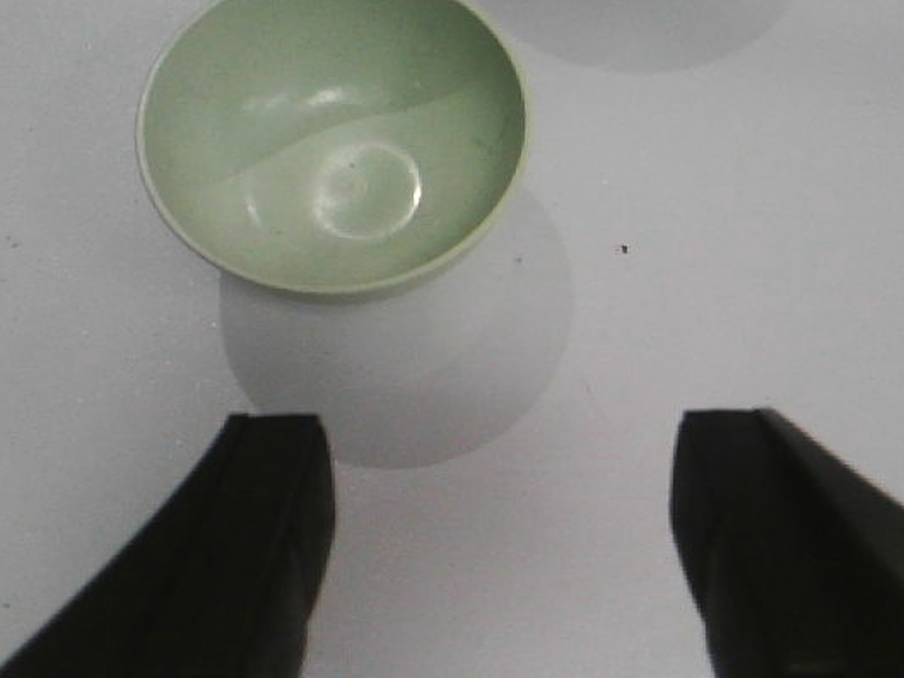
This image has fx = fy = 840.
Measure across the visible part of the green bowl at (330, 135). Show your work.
Actual size: about 13.4 cm
Opposite edges: (137, 132), (523, 132)
Size in the image = 523 - 137 = 386 px
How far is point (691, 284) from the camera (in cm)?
33.7
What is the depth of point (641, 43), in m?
0.388
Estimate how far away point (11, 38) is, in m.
0.370
